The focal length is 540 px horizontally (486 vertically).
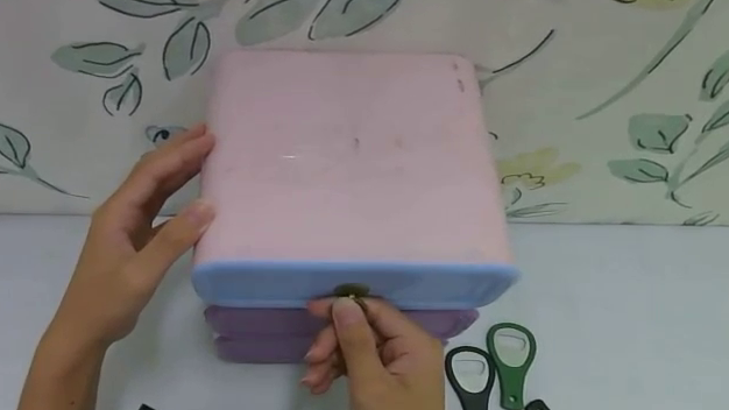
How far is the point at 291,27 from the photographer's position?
0.393 meters

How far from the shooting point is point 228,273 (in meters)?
0.319

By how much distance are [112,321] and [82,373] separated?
0.156 ft

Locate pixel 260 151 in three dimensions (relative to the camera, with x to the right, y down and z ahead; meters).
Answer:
(-0.068, -0.039, 0.358)

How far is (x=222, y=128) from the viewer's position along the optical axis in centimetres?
36.7

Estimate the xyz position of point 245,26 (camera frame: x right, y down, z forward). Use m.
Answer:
(-0.082, -0.134, 0.385)

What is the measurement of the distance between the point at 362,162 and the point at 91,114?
0.741ft

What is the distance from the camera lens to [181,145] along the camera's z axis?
344 mm

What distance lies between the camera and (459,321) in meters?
0.413

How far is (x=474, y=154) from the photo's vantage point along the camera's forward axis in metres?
0.372

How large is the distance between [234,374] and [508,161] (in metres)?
0.323

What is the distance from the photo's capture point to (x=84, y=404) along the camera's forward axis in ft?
1.050

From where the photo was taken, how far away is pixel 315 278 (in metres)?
0.329

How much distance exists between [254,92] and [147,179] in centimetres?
10.6

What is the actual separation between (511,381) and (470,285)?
21.6 cm

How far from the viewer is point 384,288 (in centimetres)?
34.1

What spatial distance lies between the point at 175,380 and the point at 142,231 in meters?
0.206

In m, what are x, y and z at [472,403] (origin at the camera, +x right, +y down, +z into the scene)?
(0.098, 0.200, 0.489)
